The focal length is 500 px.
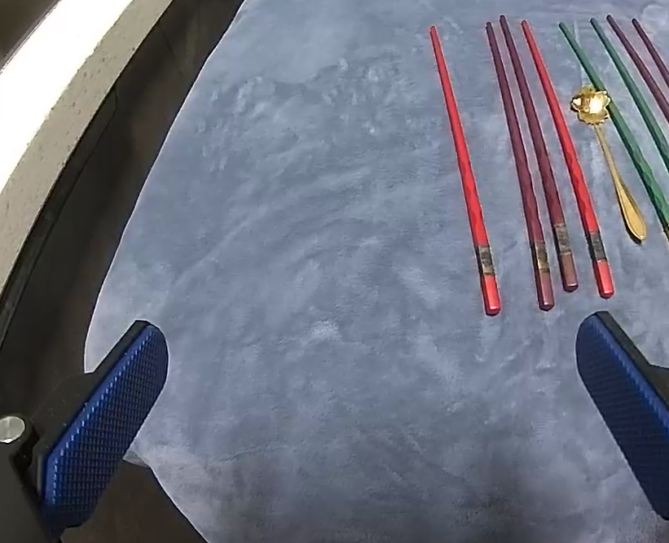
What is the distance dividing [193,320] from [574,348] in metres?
0.215

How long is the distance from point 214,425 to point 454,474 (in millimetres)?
127

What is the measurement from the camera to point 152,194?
1.124 ft

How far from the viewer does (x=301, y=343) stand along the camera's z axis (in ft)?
0.901

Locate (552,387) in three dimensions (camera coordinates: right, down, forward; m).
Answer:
(0.109, 0.063, 0.236)

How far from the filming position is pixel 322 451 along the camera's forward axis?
24.7cm

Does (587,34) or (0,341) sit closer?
(0,341)

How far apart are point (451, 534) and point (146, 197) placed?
29.1 centimetres

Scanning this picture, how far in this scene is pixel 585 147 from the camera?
0.957ft

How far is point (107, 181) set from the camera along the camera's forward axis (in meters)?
0.387

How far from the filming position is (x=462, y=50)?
0.351m

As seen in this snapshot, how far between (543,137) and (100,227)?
347 millimetres

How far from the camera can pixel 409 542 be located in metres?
0.220

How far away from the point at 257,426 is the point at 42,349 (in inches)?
7.49

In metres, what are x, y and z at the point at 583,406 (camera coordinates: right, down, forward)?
(0.124, 0.074, 0.228)

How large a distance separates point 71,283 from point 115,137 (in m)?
0.130

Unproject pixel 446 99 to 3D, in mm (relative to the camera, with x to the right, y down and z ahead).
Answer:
(78, -119, 329)

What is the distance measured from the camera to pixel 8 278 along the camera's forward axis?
295 millimetres

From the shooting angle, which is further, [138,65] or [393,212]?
[138,65]

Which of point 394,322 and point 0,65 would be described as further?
point 0,65

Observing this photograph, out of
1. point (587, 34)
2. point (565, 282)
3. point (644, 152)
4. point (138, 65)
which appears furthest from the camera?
point (138, 65)

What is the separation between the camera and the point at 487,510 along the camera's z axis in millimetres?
218

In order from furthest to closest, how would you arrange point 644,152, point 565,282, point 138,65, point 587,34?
point 138,65
point 587,34
point 644,152
point 565,282
